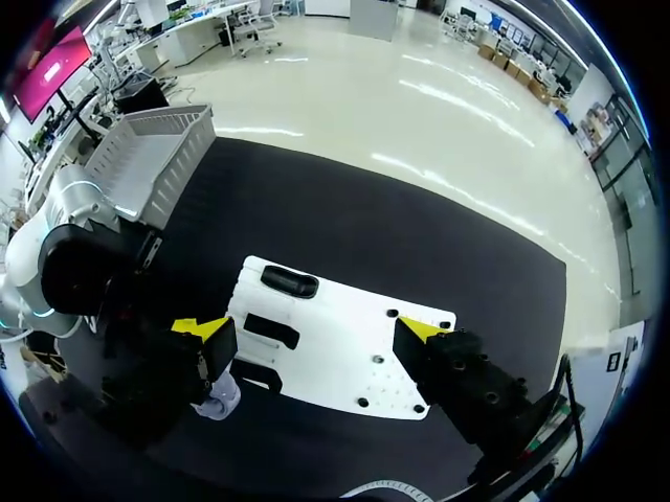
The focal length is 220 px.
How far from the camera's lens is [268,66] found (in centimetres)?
181.5

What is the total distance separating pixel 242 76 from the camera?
5.731ft

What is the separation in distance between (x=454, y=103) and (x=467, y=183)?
1060 mm

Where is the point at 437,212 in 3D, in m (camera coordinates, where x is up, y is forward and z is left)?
(0.049, 0.309, -0.177)

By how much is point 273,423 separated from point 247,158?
401 mm

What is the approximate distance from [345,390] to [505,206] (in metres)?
1.55

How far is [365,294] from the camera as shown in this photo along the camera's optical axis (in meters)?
0.27

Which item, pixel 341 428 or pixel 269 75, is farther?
pixel 269 75

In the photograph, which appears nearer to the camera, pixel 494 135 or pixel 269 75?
pixel 494 135

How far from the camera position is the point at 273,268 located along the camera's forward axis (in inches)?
9.87

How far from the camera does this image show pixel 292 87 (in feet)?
5.33

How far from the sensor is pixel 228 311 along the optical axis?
10.02 inches

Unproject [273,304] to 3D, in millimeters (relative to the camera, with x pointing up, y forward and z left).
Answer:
(-74, 259, 59)

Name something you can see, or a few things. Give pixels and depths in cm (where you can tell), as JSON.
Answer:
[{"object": "board", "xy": [345, 329], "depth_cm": 25.0}, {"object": "case", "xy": [221, 403]}]

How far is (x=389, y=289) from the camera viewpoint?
270 mm

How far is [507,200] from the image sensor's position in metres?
1.12

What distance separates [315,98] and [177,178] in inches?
66.12

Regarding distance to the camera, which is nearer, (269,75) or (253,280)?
(253,280)
